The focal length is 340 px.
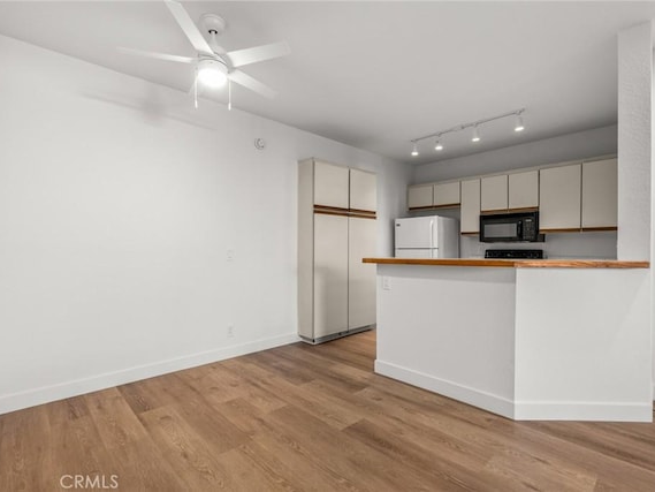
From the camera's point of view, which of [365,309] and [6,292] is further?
[365,309]

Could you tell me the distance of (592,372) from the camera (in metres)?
2.17

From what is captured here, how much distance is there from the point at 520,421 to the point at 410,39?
2.65 meters

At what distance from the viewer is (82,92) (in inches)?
103

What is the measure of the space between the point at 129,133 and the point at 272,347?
2.52 m

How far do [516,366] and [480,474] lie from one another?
79 centimetres

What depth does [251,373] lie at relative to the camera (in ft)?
9.88

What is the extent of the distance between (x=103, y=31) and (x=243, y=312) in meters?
2.60

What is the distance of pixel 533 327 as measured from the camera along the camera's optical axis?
2211mm

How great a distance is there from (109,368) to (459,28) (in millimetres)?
3631

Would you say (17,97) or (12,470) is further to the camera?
(17,97)

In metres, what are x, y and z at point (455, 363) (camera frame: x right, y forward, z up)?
(0.94, 2.49, -0.87)

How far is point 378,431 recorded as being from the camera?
6.75 ft

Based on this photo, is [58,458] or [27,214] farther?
[27,214]

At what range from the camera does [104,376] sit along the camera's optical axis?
2706mm

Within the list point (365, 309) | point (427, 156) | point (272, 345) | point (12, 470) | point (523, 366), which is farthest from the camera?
point (427, 156)

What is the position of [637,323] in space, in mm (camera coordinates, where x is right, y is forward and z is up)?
(1955, 2130, -487)

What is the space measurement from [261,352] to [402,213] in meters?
3.32

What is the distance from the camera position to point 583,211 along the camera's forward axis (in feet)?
12.8

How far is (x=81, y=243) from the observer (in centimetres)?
261

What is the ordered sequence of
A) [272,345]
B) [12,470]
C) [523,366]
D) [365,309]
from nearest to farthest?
[12,470], [523,366], [272,345], [365,309]

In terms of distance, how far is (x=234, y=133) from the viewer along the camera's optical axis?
3531 mm

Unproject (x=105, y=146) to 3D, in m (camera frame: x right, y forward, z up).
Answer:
(-1.78, 2.71, 0.79)
